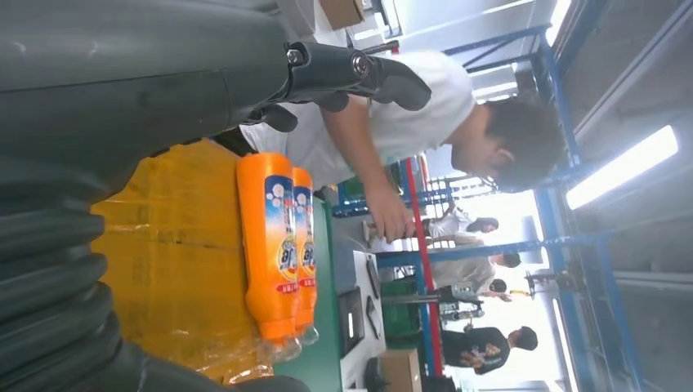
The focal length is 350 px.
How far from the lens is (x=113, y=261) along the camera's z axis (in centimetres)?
30.2
